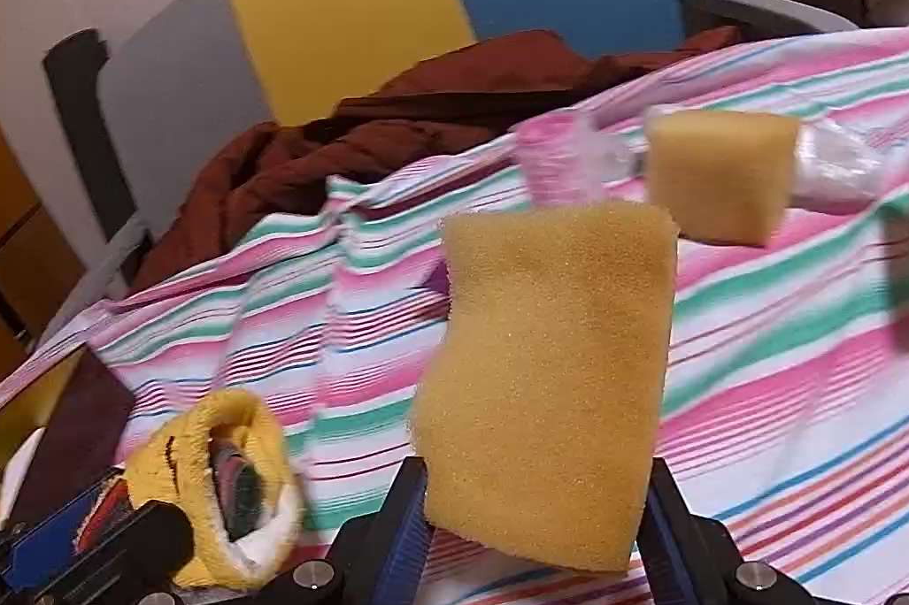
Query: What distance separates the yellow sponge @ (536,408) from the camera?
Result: It's about 107mm away.
